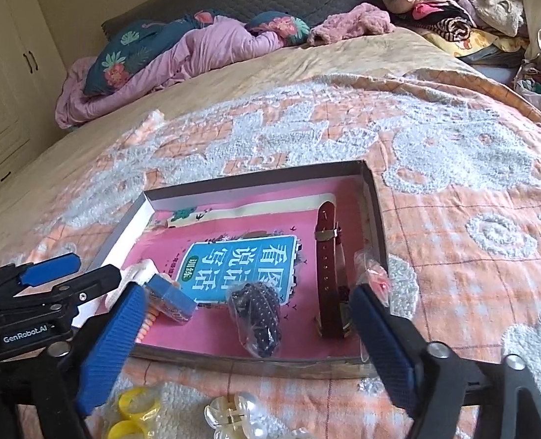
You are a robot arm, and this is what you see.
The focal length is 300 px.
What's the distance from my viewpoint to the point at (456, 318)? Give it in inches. About 7.5 inches.
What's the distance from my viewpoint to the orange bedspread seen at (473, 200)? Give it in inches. About 11.0 inches.
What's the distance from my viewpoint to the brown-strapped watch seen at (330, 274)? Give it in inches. About 7.9 inches.
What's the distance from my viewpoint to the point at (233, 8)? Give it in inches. About 64.5 inches.
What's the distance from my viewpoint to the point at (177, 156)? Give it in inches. About 22.4 inches.
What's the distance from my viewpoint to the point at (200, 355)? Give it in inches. About 7.5 inches.
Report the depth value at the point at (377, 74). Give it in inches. About 27.1 inches.
